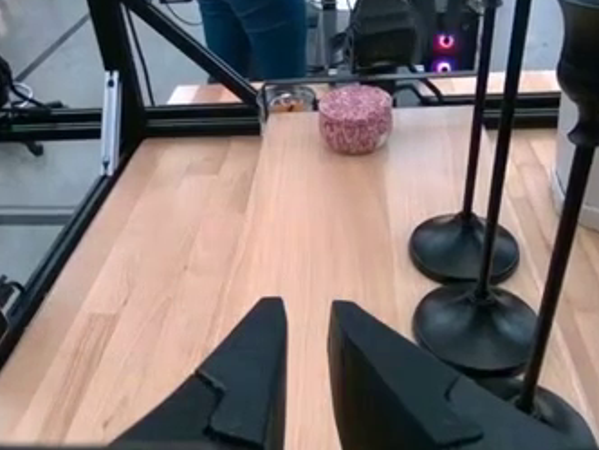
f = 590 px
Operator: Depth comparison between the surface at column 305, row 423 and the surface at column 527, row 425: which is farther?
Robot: the surface at column 305, row 423
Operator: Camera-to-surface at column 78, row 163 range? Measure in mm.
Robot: 2502mm
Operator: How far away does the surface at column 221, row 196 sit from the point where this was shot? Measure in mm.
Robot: 730mm
